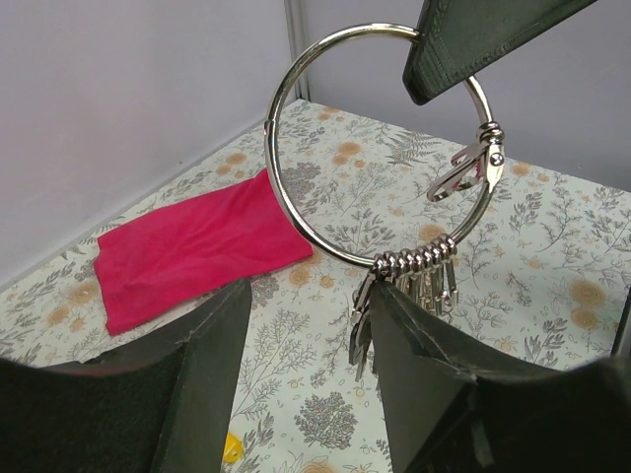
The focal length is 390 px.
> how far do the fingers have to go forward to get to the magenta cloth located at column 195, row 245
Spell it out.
twenty-seven centimetres
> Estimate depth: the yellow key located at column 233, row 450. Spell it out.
thirty-eight centimetres
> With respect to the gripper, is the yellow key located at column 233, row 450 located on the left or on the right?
left
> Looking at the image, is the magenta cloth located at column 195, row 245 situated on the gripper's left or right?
left
